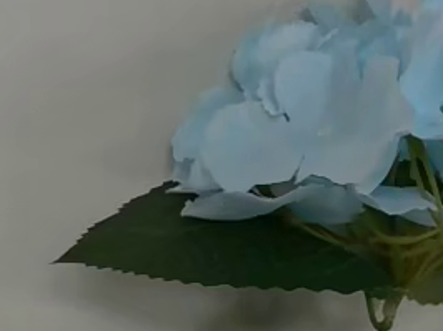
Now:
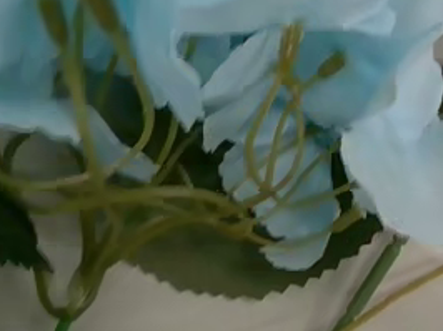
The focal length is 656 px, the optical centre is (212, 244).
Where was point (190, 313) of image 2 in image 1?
[433, 319]
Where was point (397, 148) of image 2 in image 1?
out of view
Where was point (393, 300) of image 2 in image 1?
out of view
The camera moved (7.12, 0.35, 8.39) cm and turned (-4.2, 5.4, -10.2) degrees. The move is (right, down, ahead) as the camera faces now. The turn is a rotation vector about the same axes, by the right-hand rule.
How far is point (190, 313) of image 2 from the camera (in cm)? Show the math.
Same point in image 1: (433, 319)
Lens distortion: small
With the camera's turn undone = (433, 319) rotated by (4.2, -5.4, 10.2) degrees = (353, 301)
Disparity in x = 353 − 190 = 163 px
Pixels from centre = 353 − 212 = 141 px
Depth = (focal length × move right − pixels from centre × move ahead) / disparity = (656 × 7.12 − 141 × 8.39) / 163 = (4670.72 − 1182.99) / 163 = 3487.73 / 163 = 21.4 cm
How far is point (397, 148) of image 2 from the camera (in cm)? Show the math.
Same point in image 1: out of view, so can't triangulate
Depth ≈ 14.9 cm
